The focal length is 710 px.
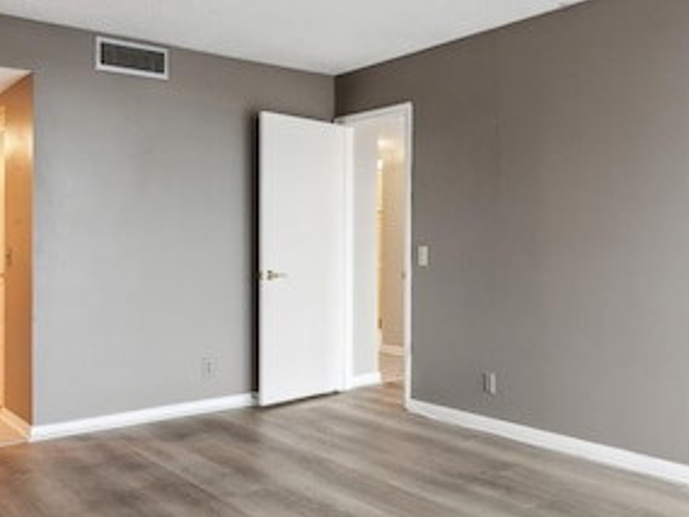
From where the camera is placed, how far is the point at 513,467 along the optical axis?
377 cm

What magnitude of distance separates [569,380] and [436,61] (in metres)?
2.39

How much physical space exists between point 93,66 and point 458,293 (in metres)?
2.81

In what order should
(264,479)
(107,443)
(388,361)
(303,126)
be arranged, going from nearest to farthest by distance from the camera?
(264,479), (107,443), (303,126), (388,361)

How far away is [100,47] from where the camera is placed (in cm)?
490

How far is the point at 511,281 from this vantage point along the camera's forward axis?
4410 millimetres

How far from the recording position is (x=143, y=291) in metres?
5.08

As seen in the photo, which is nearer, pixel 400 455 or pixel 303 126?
pixel 400 455

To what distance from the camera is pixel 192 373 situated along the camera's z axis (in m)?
5.27

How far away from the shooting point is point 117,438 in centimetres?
466

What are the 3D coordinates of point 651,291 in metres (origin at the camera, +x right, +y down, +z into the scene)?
(1.63, 0.17, 3.57)

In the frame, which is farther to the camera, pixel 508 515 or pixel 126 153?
pixel 126 153

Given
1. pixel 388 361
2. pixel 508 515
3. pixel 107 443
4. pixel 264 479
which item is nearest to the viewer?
pixel 508 515

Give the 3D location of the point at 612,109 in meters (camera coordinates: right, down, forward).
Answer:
(1.49, -0.82, 3.79)

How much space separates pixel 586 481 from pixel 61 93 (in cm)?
392

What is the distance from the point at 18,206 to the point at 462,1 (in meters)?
3.17

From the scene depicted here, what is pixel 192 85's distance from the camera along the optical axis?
5.27m

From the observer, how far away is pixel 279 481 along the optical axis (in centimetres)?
368

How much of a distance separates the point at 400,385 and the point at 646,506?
3112mm

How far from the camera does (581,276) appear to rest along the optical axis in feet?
12.9

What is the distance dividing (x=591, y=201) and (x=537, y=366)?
1051 mm

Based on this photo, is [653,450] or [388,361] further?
[388,361]

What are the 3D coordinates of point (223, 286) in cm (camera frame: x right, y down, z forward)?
(-86, 21, 542)
